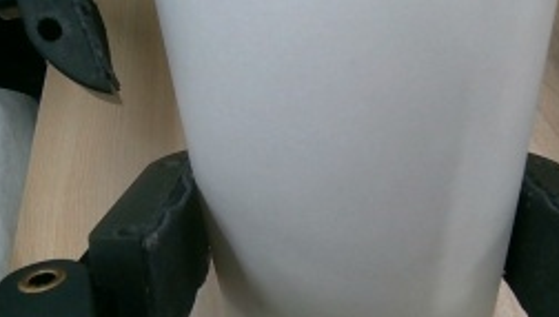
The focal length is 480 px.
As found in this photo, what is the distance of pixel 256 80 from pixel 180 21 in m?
0.014

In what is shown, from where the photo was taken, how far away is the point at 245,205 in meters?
0.073

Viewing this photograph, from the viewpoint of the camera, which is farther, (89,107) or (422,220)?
(89,107)

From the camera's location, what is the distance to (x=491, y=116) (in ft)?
0.202

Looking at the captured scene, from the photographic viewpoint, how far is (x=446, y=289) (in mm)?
75

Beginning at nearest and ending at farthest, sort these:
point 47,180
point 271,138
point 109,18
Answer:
point 271,138
point 47,180
point 109,18

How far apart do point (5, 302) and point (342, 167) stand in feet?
0.152

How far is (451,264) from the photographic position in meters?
0.073

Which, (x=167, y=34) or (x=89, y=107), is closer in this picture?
(x=167, y=34)

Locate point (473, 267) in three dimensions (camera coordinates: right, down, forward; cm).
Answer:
(3.1, 1.7, 7.5)

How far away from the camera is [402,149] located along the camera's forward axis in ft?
0.201

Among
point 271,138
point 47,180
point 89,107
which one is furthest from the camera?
point 89,107

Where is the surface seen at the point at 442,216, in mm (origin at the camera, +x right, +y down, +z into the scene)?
(23, 8, 67)

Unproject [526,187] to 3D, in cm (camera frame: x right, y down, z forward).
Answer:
(4.3, 0.5, 8.0)

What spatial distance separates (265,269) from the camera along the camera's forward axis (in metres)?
0.078

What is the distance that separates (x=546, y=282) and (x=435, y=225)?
0.024 meters

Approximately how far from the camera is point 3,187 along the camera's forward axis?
0.822ft

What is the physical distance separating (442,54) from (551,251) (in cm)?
4.1

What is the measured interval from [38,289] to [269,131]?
0.037 meters

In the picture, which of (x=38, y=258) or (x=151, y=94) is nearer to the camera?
(x=38, y=258)

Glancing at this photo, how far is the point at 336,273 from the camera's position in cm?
7.2

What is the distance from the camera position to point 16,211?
0.244 m
